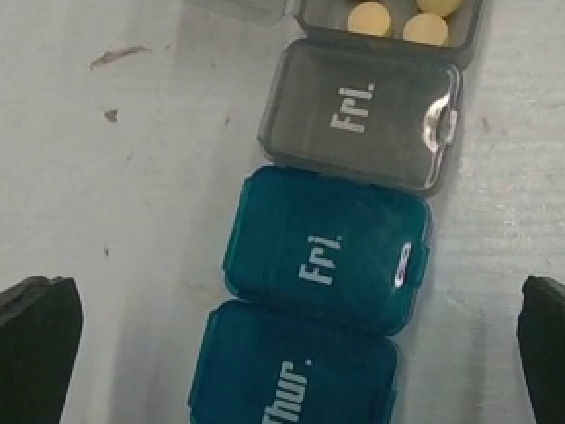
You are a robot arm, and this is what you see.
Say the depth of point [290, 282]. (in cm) Estimated at 15.5 cm.
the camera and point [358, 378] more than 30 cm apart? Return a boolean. false
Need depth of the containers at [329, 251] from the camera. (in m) The containers at [329, 251] sits about 0.154 m away.
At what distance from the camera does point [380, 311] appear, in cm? Somewhere near 14.9 cm.
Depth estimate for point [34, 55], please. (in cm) 20.9 cm or so.
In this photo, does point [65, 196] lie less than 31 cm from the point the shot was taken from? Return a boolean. true
